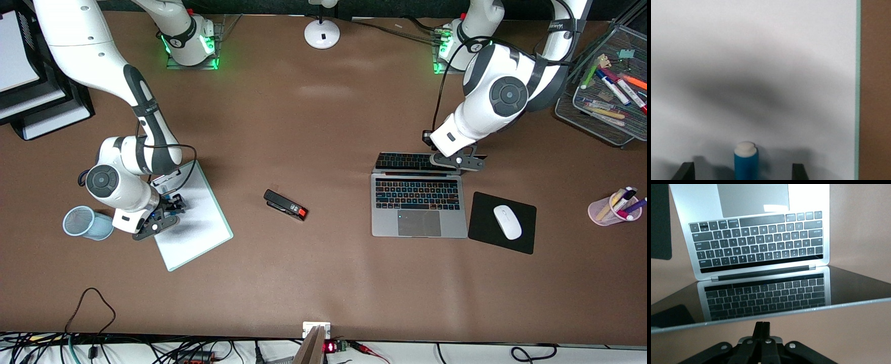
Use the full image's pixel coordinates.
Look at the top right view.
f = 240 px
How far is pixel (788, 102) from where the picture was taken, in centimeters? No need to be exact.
16 centimeters
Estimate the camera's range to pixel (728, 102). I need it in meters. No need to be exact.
0.16 meters
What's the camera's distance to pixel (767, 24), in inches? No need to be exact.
6 inches
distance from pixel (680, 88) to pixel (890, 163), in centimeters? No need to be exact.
16 centimeters
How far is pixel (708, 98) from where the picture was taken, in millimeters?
161 millimeters
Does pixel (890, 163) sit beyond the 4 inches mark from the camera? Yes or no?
yes
